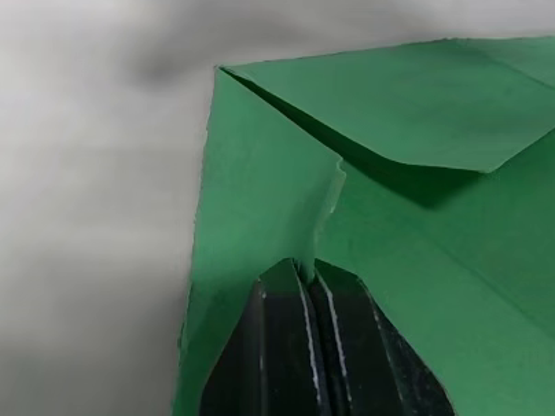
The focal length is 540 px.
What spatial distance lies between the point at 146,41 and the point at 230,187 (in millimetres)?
64

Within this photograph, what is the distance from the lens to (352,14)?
6.09 inches

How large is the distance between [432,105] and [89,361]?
3.78 inches

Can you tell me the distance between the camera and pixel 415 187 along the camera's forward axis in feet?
0.378

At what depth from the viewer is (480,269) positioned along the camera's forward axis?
106 mm

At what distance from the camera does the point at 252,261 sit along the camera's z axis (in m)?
0.108

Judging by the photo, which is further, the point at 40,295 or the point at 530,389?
the point at 40,295

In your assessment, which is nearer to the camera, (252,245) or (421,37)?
(252,245)

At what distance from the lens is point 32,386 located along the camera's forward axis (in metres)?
0.109

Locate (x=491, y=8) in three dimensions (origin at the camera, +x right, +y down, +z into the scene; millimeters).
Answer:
(58, -54, 153)

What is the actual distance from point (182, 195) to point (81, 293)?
0.105 ft

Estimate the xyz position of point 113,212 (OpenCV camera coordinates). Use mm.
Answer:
(-40, 1, 129)

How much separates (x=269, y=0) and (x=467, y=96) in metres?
0.065

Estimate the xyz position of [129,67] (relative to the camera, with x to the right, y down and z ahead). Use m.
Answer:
(-0.042, -0.040, 0.154)

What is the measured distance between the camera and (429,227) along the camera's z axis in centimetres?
11.0

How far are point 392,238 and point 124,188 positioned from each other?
66 mm

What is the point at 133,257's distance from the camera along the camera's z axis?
4.79 inches

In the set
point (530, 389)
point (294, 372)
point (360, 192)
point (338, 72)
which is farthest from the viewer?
point (338, 72)

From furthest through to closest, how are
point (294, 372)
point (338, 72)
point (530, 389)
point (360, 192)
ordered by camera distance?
point (338, 72)
point (360, 192)
point (530, 389)
point (294, 372)

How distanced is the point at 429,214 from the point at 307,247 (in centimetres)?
2.6

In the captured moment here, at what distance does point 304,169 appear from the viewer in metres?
0.120

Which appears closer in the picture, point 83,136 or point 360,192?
point 360,192

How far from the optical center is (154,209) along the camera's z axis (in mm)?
128
